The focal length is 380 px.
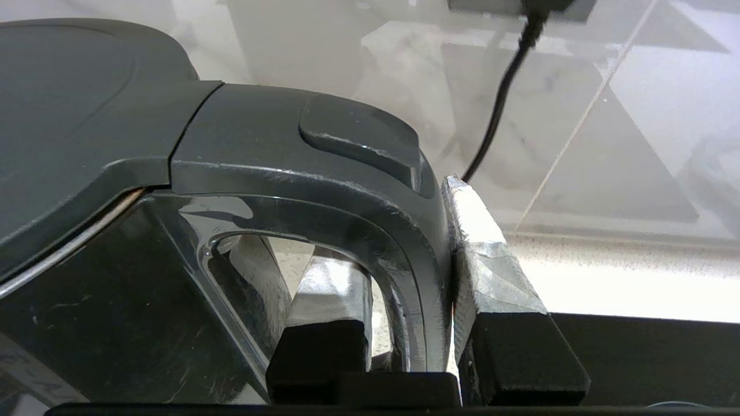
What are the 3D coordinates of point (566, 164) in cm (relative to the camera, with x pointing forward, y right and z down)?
(33.0, 17.1, -4.1)

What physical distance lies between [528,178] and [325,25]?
219mm

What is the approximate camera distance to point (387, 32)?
0.802ft

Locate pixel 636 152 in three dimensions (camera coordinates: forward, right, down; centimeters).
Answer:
(31.9, 22.7, -5.0)

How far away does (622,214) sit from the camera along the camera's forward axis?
378 millimetres

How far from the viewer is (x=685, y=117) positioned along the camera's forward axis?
29.4cm

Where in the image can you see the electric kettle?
(103,190)

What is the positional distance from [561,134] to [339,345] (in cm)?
29.6

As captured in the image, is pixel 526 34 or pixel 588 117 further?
pixel 588 117

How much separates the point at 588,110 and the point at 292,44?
0.23 metres

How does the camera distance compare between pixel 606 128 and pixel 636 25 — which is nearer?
pixel 636 25

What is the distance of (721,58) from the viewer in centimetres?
25.8

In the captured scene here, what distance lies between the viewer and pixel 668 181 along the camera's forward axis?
0.34 metres

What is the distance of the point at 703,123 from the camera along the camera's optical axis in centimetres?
29.7

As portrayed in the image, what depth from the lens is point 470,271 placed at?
8.4cm

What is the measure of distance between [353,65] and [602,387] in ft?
1.16

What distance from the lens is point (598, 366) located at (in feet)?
1.16

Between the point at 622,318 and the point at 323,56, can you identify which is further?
the point at 622,318
